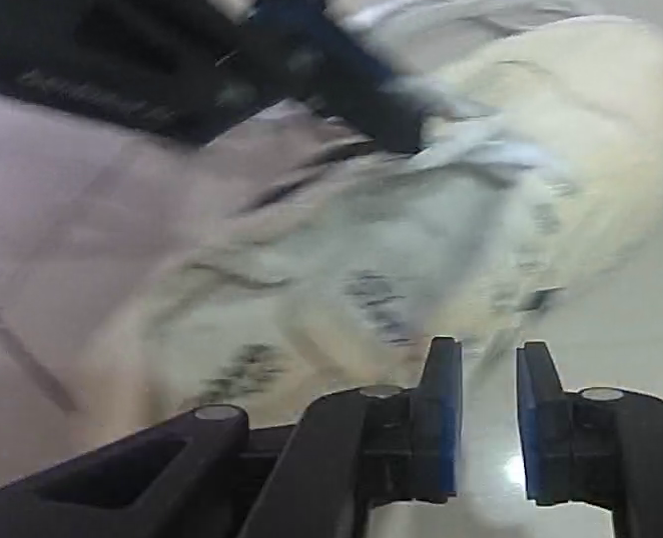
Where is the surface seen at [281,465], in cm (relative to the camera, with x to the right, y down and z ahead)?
(-0.6, 2.2, 8.3)

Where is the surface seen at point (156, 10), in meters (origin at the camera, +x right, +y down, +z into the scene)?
(-0.047, -0.065, 0.182)

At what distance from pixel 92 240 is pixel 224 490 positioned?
249 millimetres

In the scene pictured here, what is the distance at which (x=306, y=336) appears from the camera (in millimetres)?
258

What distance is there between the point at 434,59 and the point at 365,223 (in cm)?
11.0

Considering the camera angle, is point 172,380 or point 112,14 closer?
point 112,14

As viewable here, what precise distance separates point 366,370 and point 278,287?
0.135 feet

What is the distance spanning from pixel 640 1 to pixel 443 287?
191 mm

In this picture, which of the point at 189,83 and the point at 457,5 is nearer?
the point at 189,83

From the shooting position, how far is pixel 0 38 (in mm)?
155

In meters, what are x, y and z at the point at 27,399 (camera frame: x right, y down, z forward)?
(-0.128, 0.056, 0.291)

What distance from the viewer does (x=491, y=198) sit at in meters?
0.256

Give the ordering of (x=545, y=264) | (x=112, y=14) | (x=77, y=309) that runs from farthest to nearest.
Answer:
1. (x=77, y=309)
2. (x=545, y=264)
3. (x=112, y=14)

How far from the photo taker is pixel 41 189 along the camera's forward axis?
325mm

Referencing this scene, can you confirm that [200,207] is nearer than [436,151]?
No

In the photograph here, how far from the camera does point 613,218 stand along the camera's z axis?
0.252m

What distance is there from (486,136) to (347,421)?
194mm

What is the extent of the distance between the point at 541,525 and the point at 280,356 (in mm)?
111

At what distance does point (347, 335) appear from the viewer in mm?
257

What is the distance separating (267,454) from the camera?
92 millimetres

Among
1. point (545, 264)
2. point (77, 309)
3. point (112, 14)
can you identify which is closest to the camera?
point (112, 14)

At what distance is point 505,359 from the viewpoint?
27.3cm

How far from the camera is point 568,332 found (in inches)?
10.78
